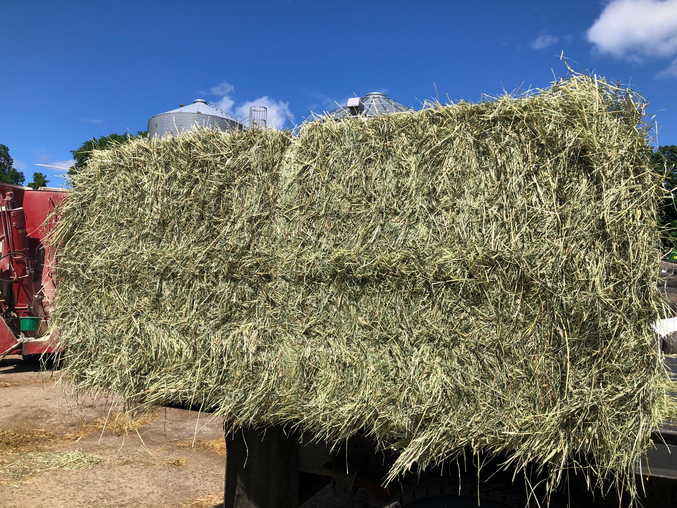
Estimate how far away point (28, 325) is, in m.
7.559
